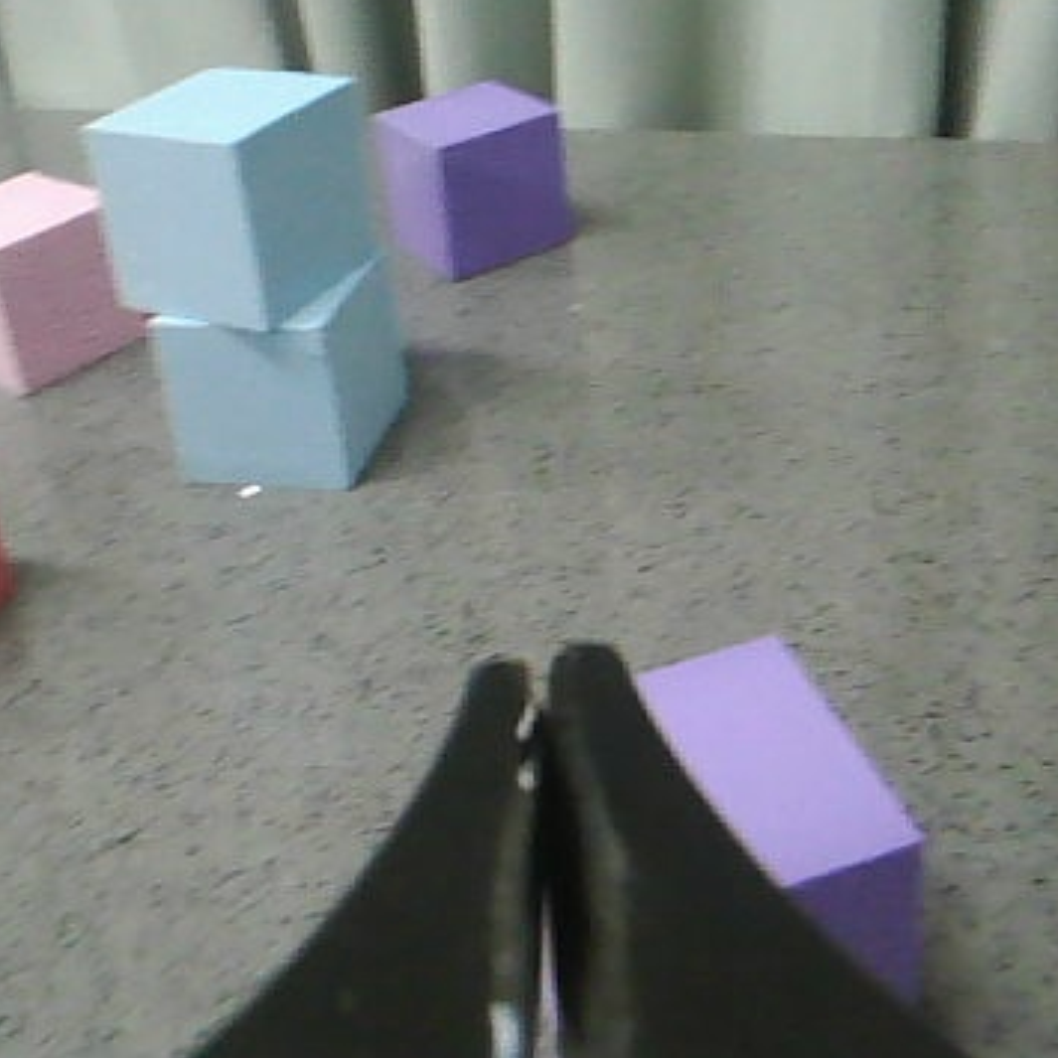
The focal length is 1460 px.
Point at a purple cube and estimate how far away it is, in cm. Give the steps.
Pixel: (472, 159)
Endpoints: (390, 204), (561, 153)
Size in the image = sqrt((561 - 390)^2 + (204 - 153)^2) = 178 px
Actual size ≈ 7.7 cm
Depth = focal length * actual size / size in the image = 1460 * 7.7 / 178 = 63.2 cm
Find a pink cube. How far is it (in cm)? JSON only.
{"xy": [10, 266], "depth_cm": 54.2}
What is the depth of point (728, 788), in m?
0.269
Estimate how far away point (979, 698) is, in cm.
36.9
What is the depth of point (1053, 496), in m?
0.441
